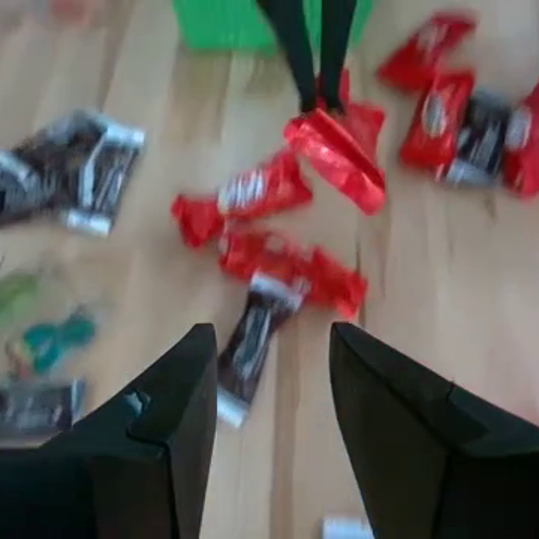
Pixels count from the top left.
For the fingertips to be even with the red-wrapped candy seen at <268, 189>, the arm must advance 7.5 inches.
